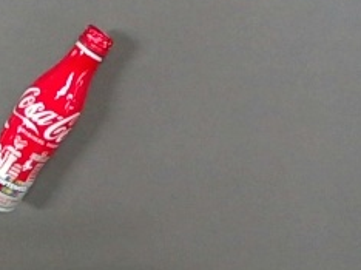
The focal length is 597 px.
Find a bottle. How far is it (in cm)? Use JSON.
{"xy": [34, 125], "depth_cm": 51.7}
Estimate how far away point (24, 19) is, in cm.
56.3
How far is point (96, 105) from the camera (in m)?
0.570
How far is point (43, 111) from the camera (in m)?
0.516
